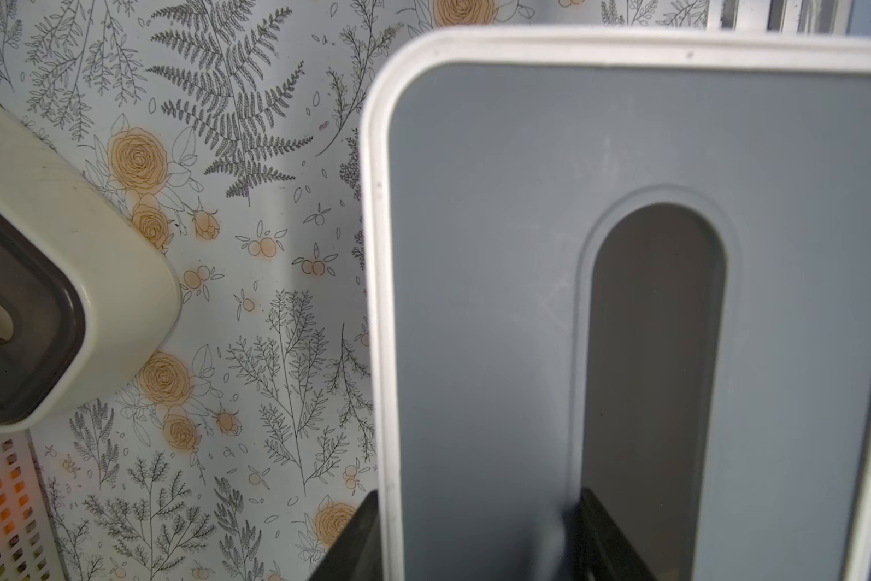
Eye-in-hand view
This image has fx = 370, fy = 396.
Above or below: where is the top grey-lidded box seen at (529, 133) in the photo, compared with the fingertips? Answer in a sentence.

The top grey-lidded box seen at (529, 133) appears above the fingertips in the photo.

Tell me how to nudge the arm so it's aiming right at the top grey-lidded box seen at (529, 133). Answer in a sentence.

Jog 1.1 cm to the right and 8.2 cm up.

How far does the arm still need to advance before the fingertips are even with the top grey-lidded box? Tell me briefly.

Estimated 1.4 cm.

